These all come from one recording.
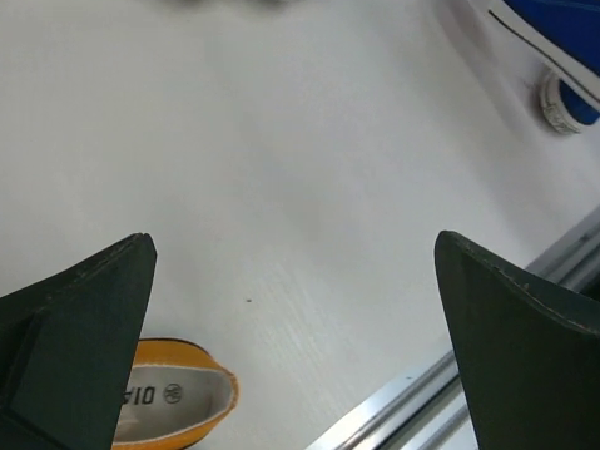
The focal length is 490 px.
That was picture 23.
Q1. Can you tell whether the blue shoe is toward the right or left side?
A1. Right.

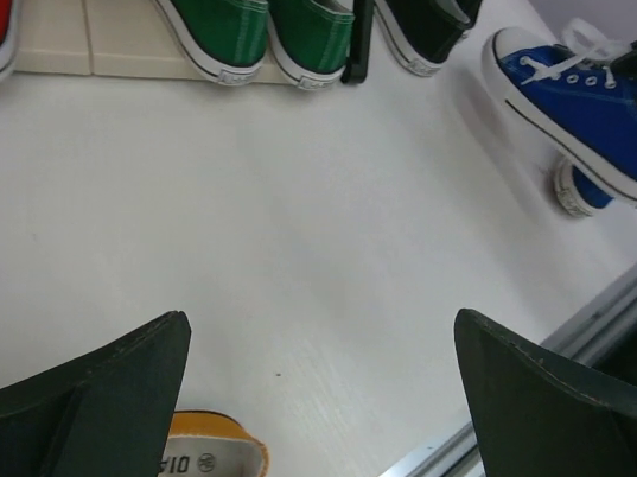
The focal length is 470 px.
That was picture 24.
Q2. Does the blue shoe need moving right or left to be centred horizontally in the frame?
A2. Left.

